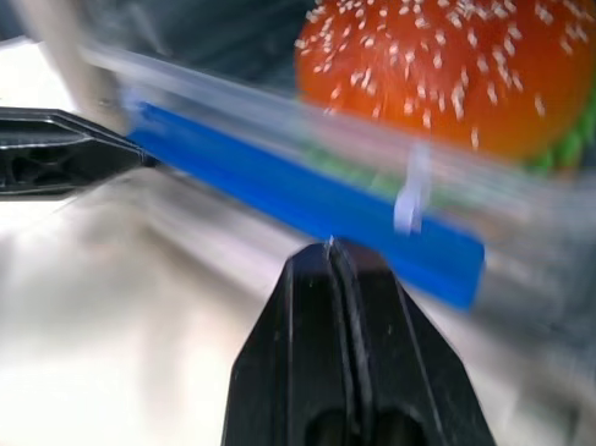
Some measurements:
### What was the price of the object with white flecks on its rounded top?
The photo cannot show that.

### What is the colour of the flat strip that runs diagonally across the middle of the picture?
The strip is blue.

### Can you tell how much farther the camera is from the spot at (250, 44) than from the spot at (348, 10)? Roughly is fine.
about 114 mm

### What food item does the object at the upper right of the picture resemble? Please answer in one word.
Burger

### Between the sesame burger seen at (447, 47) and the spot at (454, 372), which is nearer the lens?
the spot at (454, 372)

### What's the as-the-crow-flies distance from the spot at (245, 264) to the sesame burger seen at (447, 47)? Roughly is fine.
about 112 mm

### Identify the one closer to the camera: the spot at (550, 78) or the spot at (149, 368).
the spot at (550, 78)

